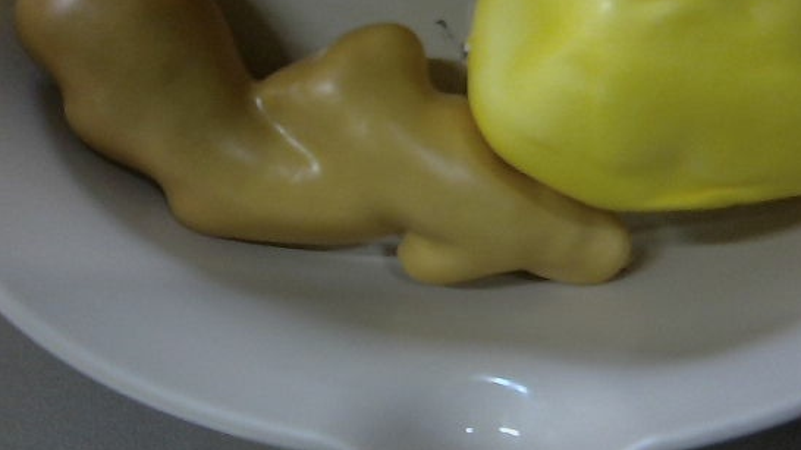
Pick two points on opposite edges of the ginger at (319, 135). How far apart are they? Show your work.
True size: about 12.9 cm
Edges: (16, 22), (628, 251)
Size in pixels = sqrt((628 - 16)^2 + (251 - 22)^2) = 653 px
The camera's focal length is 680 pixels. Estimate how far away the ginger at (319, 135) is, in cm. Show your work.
Distance = focal length * true size / size in pixels = 680 * 12.9 / 653 = 13.4 cm
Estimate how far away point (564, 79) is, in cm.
11.2
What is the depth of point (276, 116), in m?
0.136
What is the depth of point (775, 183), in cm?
12.1
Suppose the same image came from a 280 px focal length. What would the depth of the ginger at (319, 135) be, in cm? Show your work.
Distance = focal length * true size / size in pixels = 280 * 12.9 / 653 = 5.5 cm
